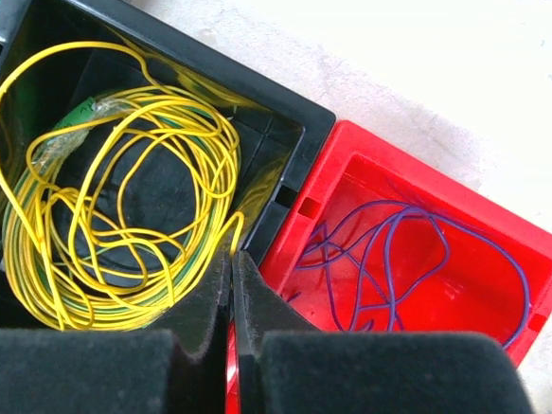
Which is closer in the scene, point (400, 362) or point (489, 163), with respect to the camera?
point (400, 362)

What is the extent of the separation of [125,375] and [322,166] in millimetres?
128

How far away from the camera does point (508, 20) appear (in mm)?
245

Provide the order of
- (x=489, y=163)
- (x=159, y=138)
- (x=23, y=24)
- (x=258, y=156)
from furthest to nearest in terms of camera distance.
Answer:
(x=489, y=163) → (x=258, y=156) → (x=159, y=138) → (x=23, y=24)

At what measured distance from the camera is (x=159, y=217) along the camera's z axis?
0.716 ft

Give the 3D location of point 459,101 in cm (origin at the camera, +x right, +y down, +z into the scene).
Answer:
(10.4, -6.0, 24.6)

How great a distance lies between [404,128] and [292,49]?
0.255 feet

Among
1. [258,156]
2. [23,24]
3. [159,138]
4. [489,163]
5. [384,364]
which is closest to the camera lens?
[384,364]

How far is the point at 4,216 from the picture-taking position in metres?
0.180

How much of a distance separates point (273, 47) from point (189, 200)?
9.3cm

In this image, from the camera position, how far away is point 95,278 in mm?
212

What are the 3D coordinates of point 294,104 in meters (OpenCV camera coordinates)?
(0.006, -0.036, 0.149)

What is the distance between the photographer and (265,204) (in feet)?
0.507

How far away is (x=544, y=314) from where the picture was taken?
18.0cm

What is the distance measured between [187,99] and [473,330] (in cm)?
17.7

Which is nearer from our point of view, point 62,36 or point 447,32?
point 62,36

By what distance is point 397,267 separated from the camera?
0.783 feet

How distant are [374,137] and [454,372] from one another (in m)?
0.129

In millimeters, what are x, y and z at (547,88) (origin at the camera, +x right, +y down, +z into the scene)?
(157, -69, 256)

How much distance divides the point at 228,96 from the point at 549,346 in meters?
0.266

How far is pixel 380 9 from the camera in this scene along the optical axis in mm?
230

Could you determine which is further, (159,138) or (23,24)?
(159,138)

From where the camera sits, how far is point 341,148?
0.153m
